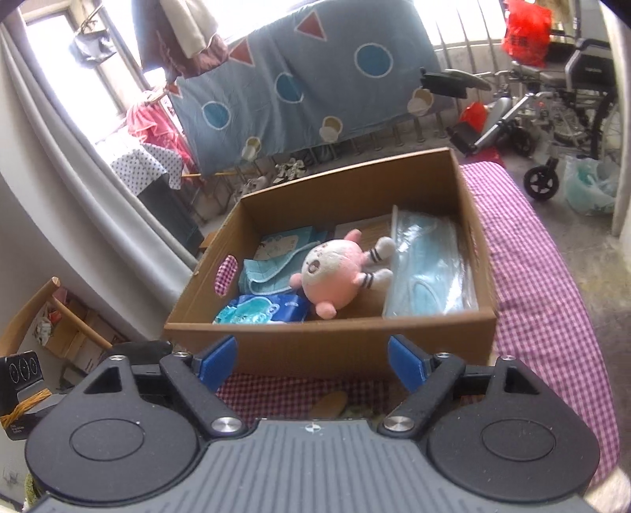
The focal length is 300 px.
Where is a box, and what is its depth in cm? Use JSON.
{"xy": [426, 182], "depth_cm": 40.8}
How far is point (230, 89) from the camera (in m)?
1.538
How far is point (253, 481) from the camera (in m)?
0.041
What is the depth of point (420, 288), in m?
0.342
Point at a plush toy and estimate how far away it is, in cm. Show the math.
Location: (331, 278)
Edge pixels: (305, 293), (394, 244)
Size in the image = sqrt((394 - 305)^2 + (293 - 244)^2) = 102 px
Physical size: about 12.9 cm
Depth = focal length * physical size / size in the image = 300 * 12.9 / 102 = 37.9 cm
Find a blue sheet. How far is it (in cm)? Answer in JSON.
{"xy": [331, 72], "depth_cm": 138.1}
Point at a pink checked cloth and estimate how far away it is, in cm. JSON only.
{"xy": [544, 326], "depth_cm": 25.7}
